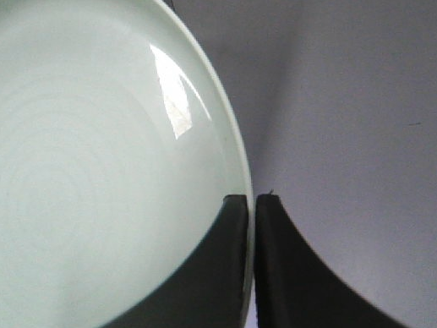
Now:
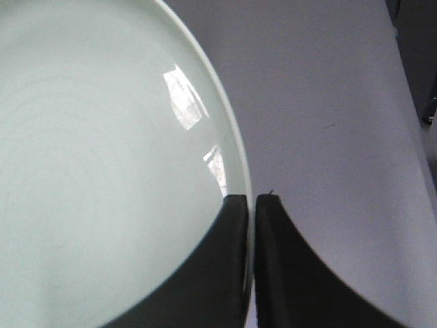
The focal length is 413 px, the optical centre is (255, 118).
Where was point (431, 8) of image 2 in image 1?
out of view
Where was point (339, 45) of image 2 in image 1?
[432, 39]
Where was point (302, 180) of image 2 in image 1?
[372, 174]
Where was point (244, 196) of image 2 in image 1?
on the gripper
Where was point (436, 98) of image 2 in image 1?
out of view
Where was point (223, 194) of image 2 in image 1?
moved
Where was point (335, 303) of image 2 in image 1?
on the gripper
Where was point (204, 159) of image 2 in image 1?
moved
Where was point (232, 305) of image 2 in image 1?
on the gripper
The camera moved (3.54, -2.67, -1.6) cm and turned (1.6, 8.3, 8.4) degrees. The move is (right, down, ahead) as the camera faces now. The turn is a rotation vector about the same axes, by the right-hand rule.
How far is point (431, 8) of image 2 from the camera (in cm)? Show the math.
In image 1: out of view, so can't triangulate
Estimated depth ~ 122.1 cm
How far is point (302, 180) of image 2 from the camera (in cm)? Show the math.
In image 1: (372, 174)
Lens distortion: small
Corrected for the turn = (372, 174) rotated by (-1.6, -8.3, -8.4) degrees = (317, 171)
Disparity in x = 317 - 302 = 15 px
Pixels from centre = 317 - 255 = 62 px
Depth = (focal length * move right - pixels from centre * move ahead) / disparity = (413 * 3.54 - 62 * (-1.6)) / 15 = (1462.02 - (-99.2)) / 15 = 1561.22 / 15 = 104.1 cm
